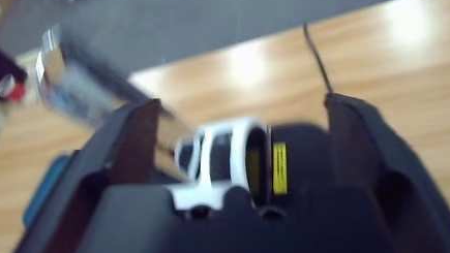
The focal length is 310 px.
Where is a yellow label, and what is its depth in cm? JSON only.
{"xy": [279, 147], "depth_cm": 30.5}
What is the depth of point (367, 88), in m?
0.485
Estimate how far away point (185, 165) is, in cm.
27.5
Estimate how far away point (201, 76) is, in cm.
67.1
